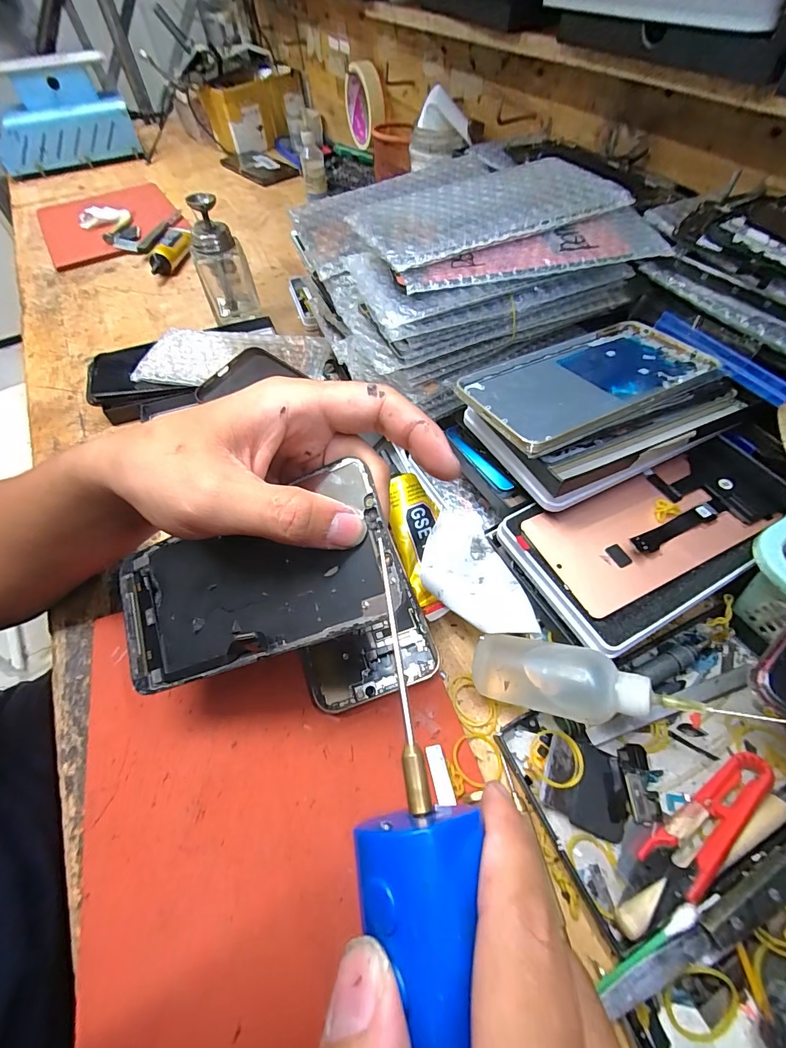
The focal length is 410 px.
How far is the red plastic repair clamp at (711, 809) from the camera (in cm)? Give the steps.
Endpoints: (774, 776), (684, 894)
Actual span ≈ 7.2 cm
Span in pixels = sqrt((774 - 684)^2 + (894 - 776)^2) = 148 px
Depth = focal length * actual span / span in pixels = 410 * 7.2 / 148 = 19.9 cm
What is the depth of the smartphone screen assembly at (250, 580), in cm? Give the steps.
Endpoints: (123, 616), (385, 526)
Actual span ≈ 13.5 cm
Span in pixels = sqrt((385 - 123)^2 + (616 - 526)^2) = 277 px
Depth = focal length * actual span / span in pixels = 410 * 13.5 / 277 = 20.0 cm
